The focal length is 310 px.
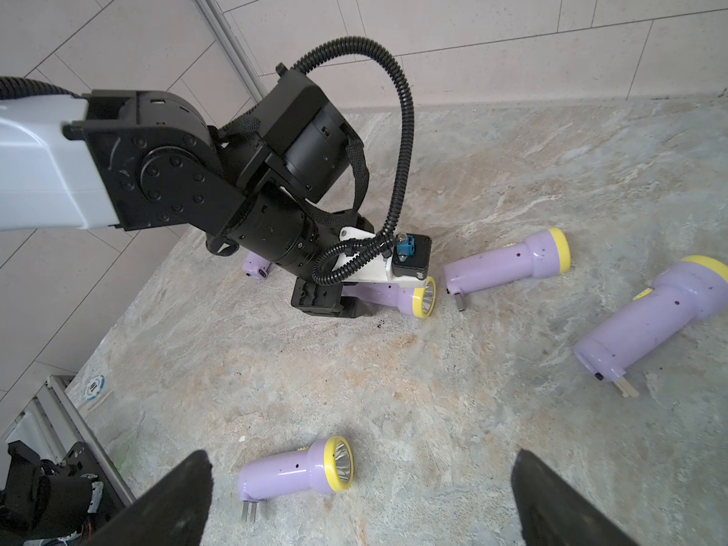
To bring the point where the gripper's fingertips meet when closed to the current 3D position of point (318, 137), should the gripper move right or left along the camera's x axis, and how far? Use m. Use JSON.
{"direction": "left", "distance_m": 0.030}

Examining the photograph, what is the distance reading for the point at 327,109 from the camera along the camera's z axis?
21.0 cm

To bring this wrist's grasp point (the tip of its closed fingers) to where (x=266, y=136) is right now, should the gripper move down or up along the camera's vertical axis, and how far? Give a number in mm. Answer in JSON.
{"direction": "up", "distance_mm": 140}

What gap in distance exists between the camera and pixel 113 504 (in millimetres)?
383

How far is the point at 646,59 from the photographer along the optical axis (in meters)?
0.403

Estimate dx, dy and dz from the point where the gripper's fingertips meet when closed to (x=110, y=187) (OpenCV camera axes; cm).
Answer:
(-14.5, -10.2, 8.4)

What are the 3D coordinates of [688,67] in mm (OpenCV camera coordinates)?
(389, -229, 391)

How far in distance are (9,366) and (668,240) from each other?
99.8 centimetres

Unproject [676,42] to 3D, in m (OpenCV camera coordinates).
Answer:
(0.362, -0.249, 0.379)

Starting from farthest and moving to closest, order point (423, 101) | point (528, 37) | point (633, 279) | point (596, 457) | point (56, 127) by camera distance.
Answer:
point (423, 101)
point (528, 37)
point (633, 279)
point (596, 457)
point (56, 127)

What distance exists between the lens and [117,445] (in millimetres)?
443

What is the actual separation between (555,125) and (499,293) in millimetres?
266

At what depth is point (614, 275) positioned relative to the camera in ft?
1.054

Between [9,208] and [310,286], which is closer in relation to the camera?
[9,208]

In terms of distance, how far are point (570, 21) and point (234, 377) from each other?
62.4cm

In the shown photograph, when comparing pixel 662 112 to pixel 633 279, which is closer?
pixel 633 279

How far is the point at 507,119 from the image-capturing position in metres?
0.493

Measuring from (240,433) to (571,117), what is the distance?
60.3 centimetres

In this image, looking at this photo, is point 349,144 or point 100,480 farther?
point 100,480

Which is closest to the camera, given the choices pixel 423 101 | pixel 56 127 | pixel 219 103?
pixel 56 127

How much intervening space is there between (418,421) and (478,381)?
2.90 inches

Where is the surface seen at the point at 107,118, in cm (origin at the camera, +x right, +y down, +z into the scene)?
(-14.7, -8.3, 17.6)

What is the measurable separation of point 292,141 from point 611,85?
0.472 metres

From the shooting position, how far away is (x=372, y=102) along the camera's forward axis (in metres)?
0.653

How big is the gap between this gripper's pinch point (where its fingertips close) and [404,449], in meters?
0.245

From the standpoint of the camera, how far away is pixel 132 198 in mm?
185

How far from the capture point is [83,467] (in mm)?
430
